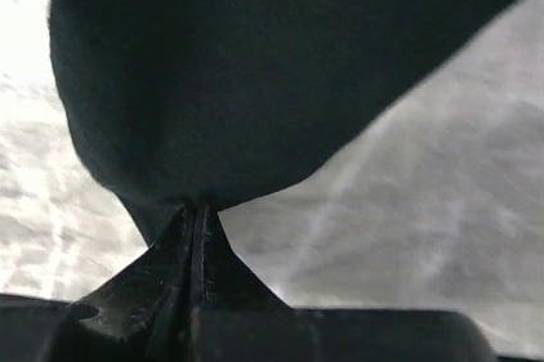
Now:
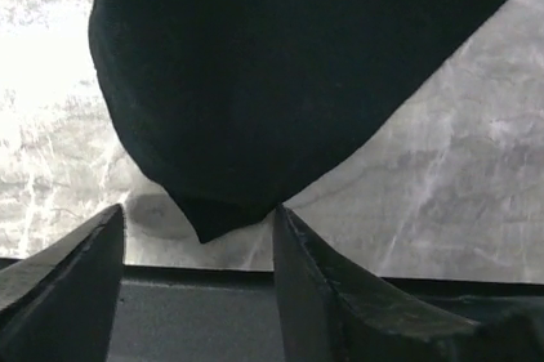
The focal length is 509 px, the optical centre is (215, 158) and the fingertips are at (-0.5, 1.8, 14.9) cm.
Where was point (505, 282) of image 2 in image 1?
[508, 355]
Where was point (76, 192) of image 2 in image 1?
[99, 244]
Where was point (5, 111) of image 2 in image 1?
[35, 168]
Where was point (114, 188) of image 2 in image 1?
[134, 242]
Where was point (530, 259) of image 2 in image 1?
[532, 335]
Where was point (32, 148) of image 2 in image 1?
[60, 202]
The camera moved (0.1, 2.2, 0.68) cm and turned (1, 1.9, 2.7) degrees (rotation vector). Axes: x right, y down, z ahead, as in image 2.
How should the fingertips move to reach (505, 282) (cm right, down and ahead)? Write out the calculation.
Match in image 1: (508, 355)
Lens distortion: small
Corrected for the turn = (508, 355) rotated by (-1, -1.9, -2.7) degrees = (497, 348)
Shift in y = 348 - 282 = 66 px
Pixels from centre = 348 - 158 = 190 px
Depth = (focal length · move down - pixels from centre · move ahead) / shift = (509 · 2.2 - 190 · 0.68) / 66 = (1119.8 - 129.2) / 66 = 990.6 / 66 = 15.0 cm
Right of the camera ≈ 8.7 cm
Down from the camera ≈ 3.7 cm
From the fingertips = (right, down, depth) - fingertips = (8.7, 3.7, 15.0) - (-0.5, 1.8, 14.9) = (9.2, 1.9, 0.1) cm
Between the fingers? no
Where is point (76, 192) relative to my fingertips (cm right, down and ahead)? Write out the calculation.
Match in image 1: (99, 244)
Lens distortion: small
Corrected for the turn = (99, 244) rotated by (-1, -1.9, -2.7) degrees = (85, 260)
Shift in y = 260 - 192 = 68 px
Pixels from centre = 260 - 158 = 102 px
Depth = (focal length · move down - pixels from centre · move ahead) / shift = (509 · 2.2 - 102 · 0.68) / 68 = (1119.8 - 69.36) / 68 = 1050.44 / 68 = 15.4 cm
Right of the camera = (x - centre x) · depth / focal length = (76 - 215) · 15.4 / 509 = -4.2 cm
Down from the camera = (y - centre y) · depth / focal length = (192 - 158) · 15.4 / 509 = 1.0 cm
From the fingertips = (right, down, depth) - fingertips = (-4.2, 1.0, 15.4) - (-0.5, 1.8, 14.9) = (-3.7, -0.8, 0.5) cm
Between the fingers? maybe
